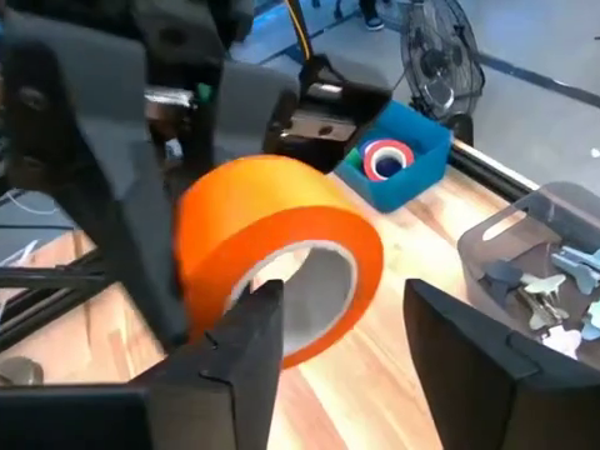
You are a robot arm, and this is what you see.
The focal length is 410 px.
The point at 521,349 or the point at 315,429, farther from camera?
In this photo, of the point at 521,349 and the point at 315,429, the more distant one is the point at 315,429.

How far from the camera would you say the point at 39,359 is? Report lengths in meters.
The point at 39,359 appears at a camera distance of 0.549 m.

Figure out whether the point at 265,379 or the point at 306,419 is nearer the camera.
Between the point at 265,379 and the point at 306,419, the nearer to the camera turns out to be the point at 265,379.

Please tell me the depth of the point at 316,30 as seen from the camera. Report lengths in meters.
Seen from the camera, the point at 316,30 lies at a depth of 3.147 m.

